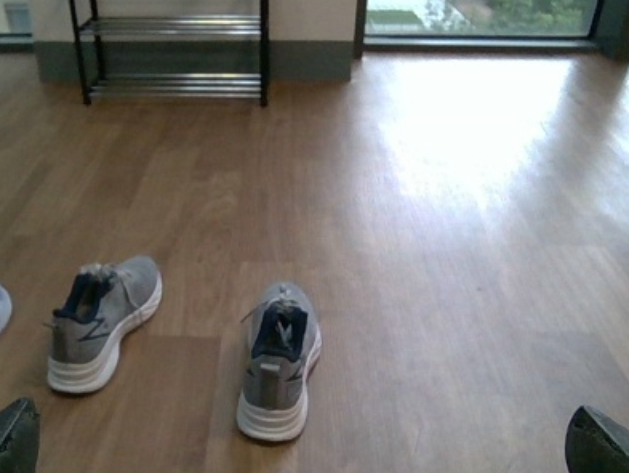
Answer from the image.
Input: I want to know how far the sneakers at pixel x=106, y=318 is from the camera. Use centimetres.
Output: The camera is 80.8 centimetres from the sneakers at pixel x=106, y=318.
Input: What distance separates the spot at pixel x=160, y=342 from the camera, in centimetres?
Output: Its depth is about 86.5 centimetres.
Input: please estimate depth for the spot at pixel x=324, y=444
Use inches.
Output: Roughly 28.6 inches from the viewpoint.
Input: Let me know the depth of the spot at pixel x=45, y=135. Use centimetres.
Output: 150.3 centimetres or so.
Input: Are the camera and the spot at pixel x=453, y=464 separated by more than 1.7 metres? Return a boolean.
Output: false
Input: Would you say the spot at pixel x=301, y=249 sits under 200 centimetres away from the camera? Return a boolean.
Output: true
